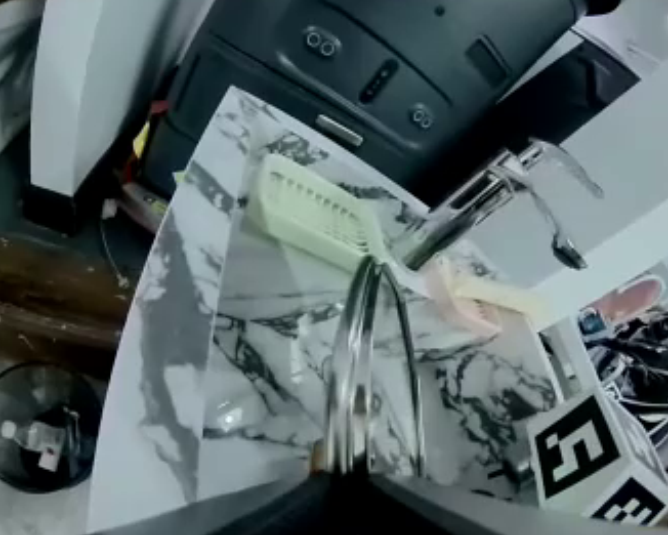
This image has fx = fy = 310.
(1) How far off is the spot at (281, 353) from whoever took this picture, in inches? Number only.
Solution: 12.6
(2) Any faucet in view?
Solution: yep
